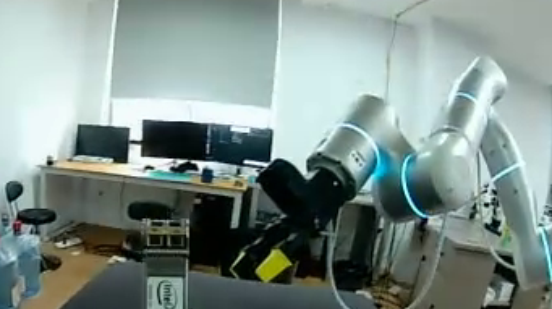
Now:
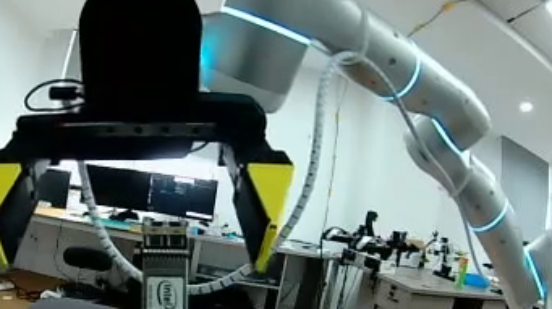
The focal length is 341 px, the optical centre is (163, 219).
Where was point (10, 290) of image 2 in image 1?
[78, 245]
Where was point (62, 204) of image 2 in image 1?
[123, 159]
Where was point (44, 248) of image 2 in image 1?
[109, 202]
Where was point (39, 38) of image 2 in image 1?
[82, 2]
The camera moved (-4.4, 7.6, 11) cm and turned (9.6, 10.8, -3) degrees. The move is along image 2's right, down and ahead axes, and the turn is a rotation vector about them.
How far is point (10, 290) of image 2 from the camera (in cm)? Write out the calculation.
Same point in image 1: (78, 245)
Lens distortion: too large to triangulate
Depth by eye ≈ 273.4 cm
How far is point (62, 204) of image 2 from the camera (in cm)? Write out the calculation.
Same point in image 1: (123, 159)
Lens distortion: small
Without the rotation = (123, 159) rotated by (-9.6, -10.8, 3) degrees = (58, 212)
Disparity in y = 212 − 204 = 8 px, too small to triangulate
Depth by eye ≈ 322.7 cm
